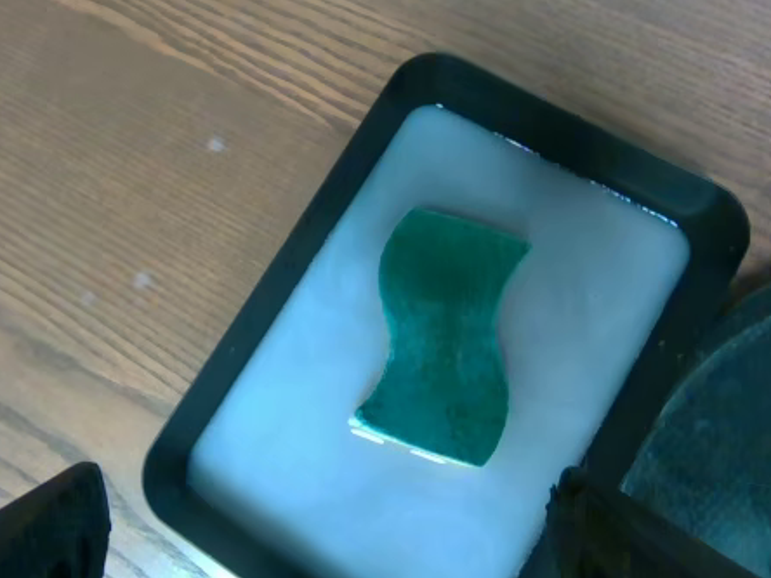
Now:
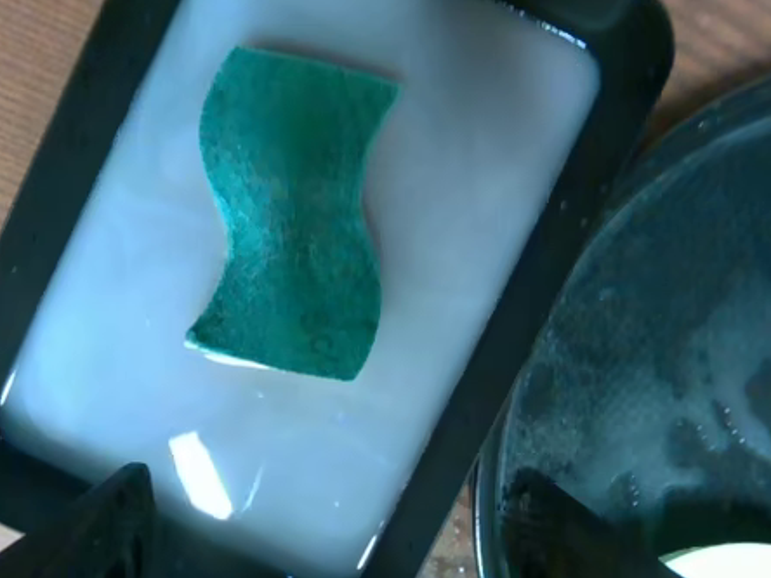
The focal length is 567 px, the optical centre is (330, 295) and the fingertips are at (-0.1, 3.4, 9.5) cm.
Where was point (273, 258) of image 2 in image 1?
[427, 361]
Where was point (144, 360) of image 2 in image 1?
[310, 433]
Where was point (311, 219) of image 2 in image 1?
[459, 334]
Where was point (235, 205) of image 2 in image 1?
[400, 319]
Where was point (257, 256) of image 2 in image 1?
[415, 358]
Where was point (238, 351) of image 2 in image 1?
[393, 431]
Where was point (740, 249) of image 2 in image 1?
out of view
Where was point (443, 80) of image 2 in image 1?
[563, 242]
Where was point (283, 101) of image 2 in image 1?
[444, 248]
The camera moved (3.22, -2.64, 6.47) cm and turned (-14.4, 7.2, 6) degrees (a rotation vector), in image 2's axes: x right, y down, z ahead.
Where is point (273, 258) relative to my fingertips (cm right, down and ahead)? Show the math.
Match in image 1: (427, 361)
Lens distortion: small
With the camera's turn undone = (427, 361) rotated by (14.4, -7.2, -6) degrees = (354, 211)
Shift in x = 354 - 273 = 81 px
Pixels from centre = 354 - 330 = 24 px
Depth = (focal length × move right - pixels from centre × move ahead) / shift = (567 × 3.22 - 24 × 6.47) / 81 = (1825.74 - 155.28) / 81 = 1670.46 / 81 = 20.6 cm
Right of the camera = (x - centre x) × depth / focal length = (273 - 330) × 20.6 / 567 = -2.1 cm
Down from the camera = (y - centre y) × depth / focal length = (258 - 295) × 20.6 / 567 = -1.3 cm
Offset = (right, down, depth) - fingertips = (-2.1, -1.3, 20.6) - (-0.1, 3.4, 9.5) = (-2.0, -4.7, 11.1) cm
Would closing now pinch that exact spot? no
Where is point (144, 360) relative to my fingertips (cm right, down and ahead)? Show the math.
Match in image 1: (310, 433)
Lens distortion: small
With the camera's turn undone = (310, 433) rotated by (14.4, -7.2, -6) degrees = (246, 294)
Shift in x = 246 - 144 = 102 px
Pixels from centre = 246 - 330 = -84 px
Depth = (focal length × move right - pixels from centre × move ahead) / shift = (567 × 3.22 - (-84) × 6.47) / 102 = (1825.74 - (-543.48)) / 102 = 2369.22 / 102 = 23.2 cm
Right of the camera = (x - centre x) × depth / focal length = (144 - 330) × 23.2 / 567 = -7.6 cm
Down from the camera = (y - centre y) × depth / focal length = (360 - 295) × 23.2 / 567 = 2.7 cm
Offset = (right, down, depth) - fingertips = (-7.6, 2.7, 23.2) - (-0.1, 3.4, 9.5) = (-7.5, -0.7, 13.7) cm
Would closing now pinch that exact spot? no
